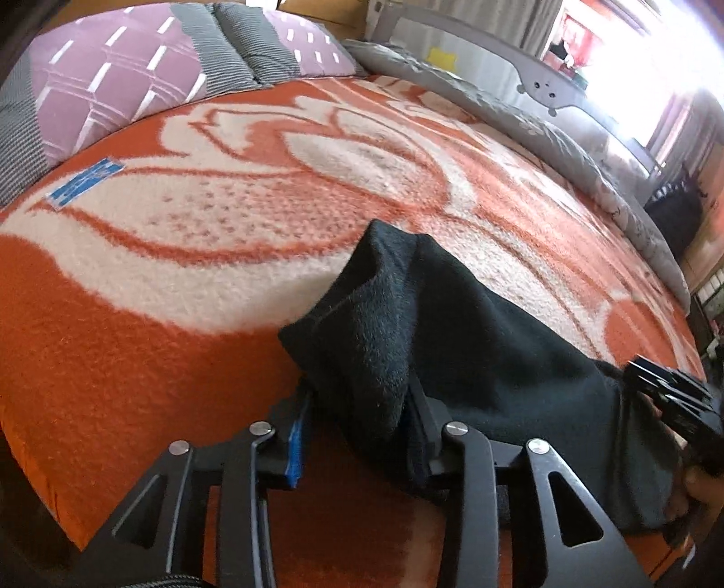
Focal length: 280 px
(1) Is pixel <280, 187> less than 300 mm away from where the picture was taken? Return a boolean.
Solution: True
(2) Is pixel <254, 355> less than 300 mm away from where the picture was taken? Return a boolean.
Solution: True
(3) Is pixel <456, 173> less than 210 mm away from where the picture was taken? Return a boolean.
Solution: False
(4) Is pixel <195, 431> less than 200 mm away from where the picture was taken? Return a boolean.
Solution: True
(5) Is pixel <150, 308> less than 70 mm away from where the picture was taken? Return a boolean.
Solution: False
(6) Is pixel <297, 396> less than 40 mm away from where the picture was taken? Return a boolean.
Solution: False
